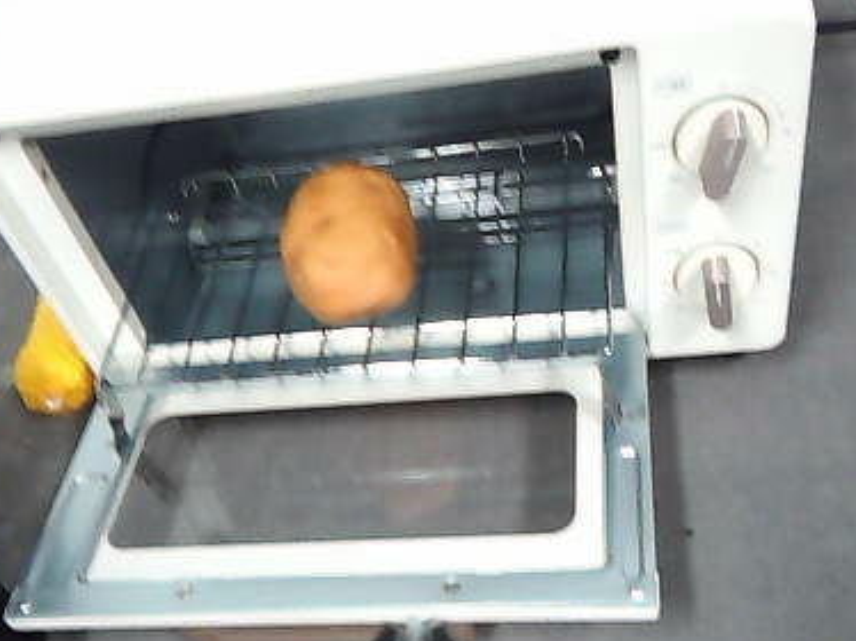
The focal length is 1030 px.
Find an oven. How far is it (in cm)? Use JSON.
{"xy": [593, 259], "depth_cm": 55.4}
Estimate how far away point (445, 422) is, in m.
0.55
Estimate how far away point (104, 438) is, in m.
0.54
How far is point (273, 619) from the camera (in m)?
0.46
